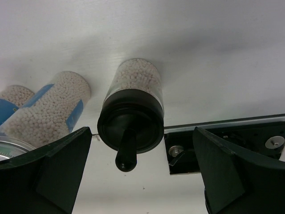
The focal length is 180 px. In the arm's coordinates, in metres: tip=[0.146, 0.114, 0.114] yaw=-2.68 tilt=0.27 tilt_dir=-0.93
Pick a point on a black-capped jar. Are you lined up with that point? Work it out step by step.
Black-capped jar: pixel (134, 112)
Where the gripper would land: (140, 131)
Offset right in the image: about -0.006 m
Offset up in the image: about 0.015 m
Image right, in the arm's axes = (cos(yaw), sin(yaw)) = (cos(-2.68), sin(-2.68)) = (-0.895, -0.445)
Image up, in the arm's axes = (-sin(yaw), cos(yaw)) = (0.445, -0.895)
Move = offset right * image right + offset up * image up = -0.006 * (-0.895, -0.445) + 0.015 * (0.445, -0.895) = (0.012, -0.011) m
Target = tip + move = (0.146, 0.114) + (0.012, -0.011) = (0.158, 0.103) m
Distance to move = sqrt(0.012^2 + (-0.011)^2) = 0.016 m
Lined up (within 0.02 m)? 0.016 < 0.02, so yes
